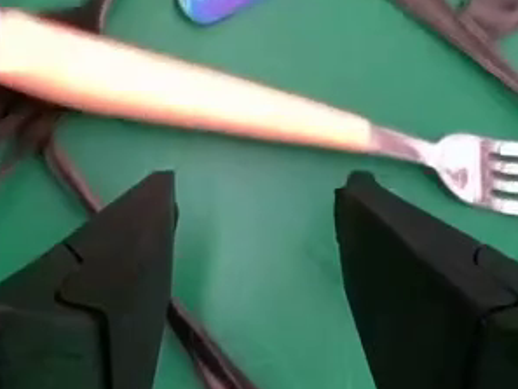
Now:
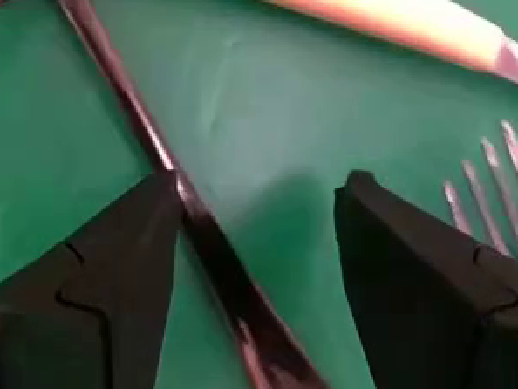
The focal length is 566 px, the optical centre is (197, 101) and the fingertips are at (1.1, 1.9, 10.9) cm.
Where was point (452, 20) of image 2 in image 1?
[331, 118]
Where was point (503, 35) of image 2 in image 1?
[370, 123]
